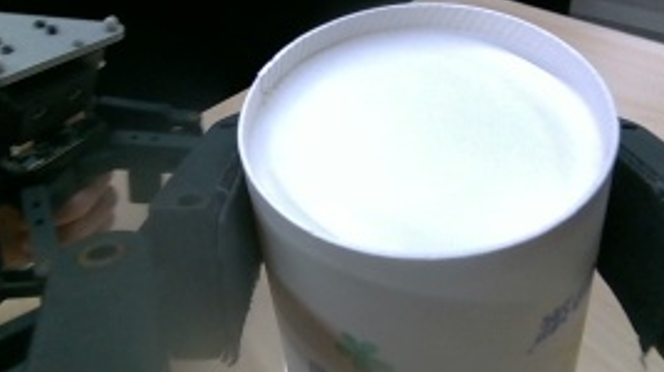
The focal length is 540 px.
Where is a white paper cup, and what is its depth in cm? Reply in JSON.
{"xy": [429, 120], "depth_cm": 8.4}
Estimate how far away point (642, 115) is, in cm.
43.7
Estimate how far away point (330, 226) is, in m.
0.07
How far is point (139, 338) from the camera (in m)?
0.05
